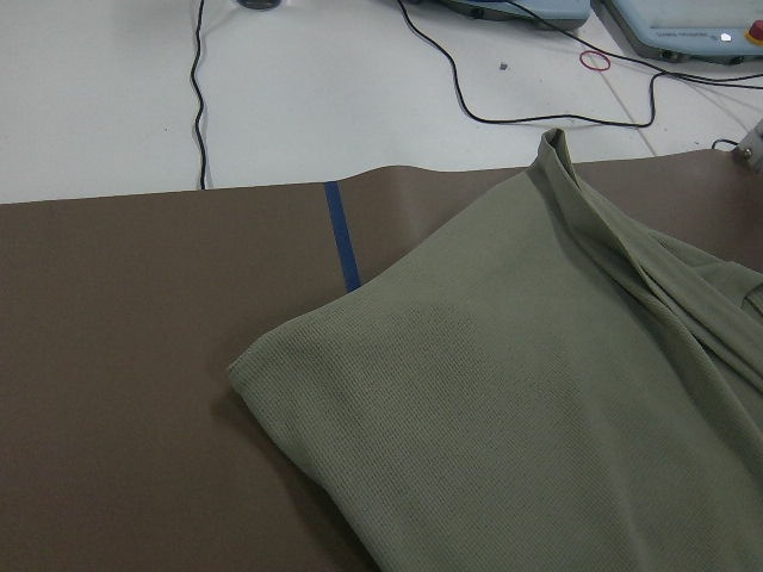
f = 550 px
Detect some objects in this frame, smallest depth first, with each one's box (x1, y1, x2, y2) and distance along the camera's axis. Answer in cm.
green cloth: [230, 131, 763, 572]; 34.7 cm
blue tape strip: [324, 181, 361, 292]; 39.0 cm

